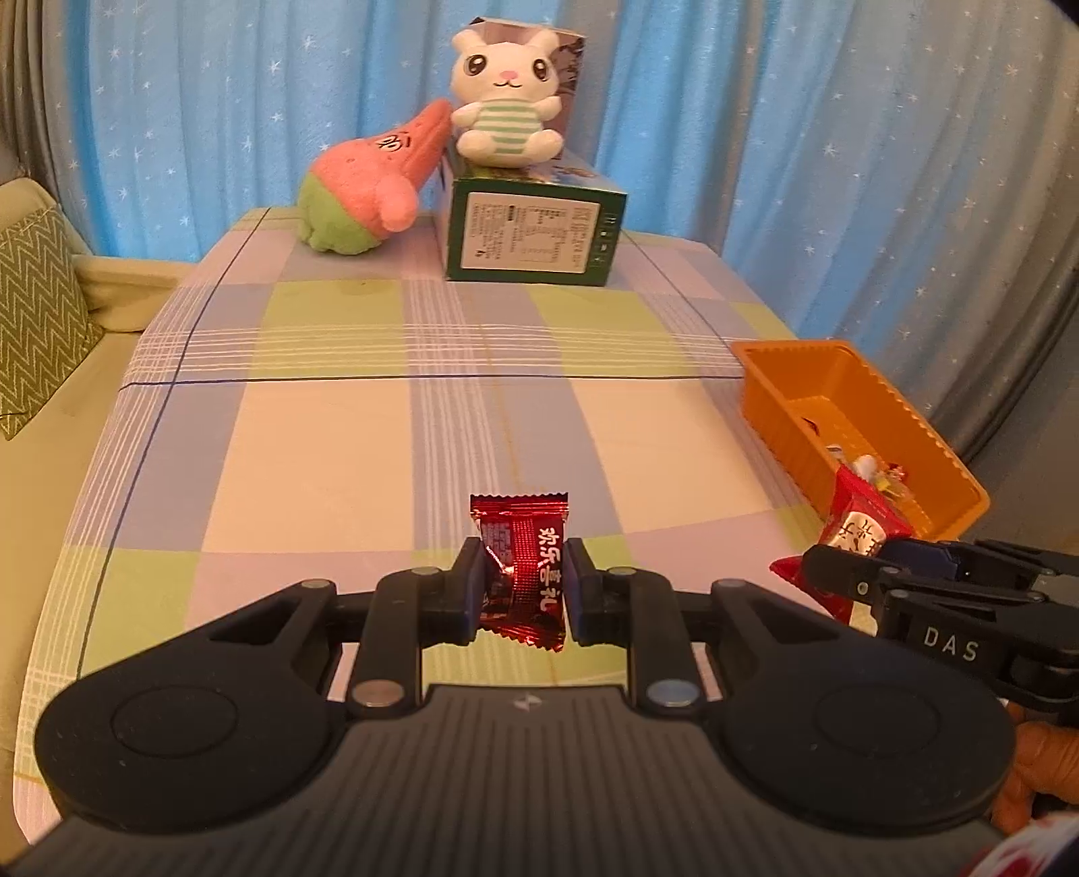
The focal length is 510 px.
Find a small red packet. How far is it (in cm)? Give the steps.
Pixel: (522, 531)
Edge pixels: (518, 496), (518, 641)
Size in pixels = 641 - 496 = 145 px
Physical size ~ 4.6 cm
Depth = focal length * physical size / size in pixels = 510 * 4.6 / 145 = 16.2 cm
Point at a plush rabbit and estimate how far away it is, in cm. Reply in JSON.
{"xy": [507, 83], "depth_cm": 46.2}
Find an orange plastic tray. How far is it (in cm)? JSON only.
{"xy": [822, 382], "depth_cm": 52.4}
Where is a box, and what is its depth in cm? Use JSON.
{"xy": [541, 223], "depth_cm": 54.5}
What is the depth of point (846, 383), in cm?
51.1
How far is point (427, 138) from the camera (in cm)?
56.6
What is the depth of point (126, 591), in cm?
24.0
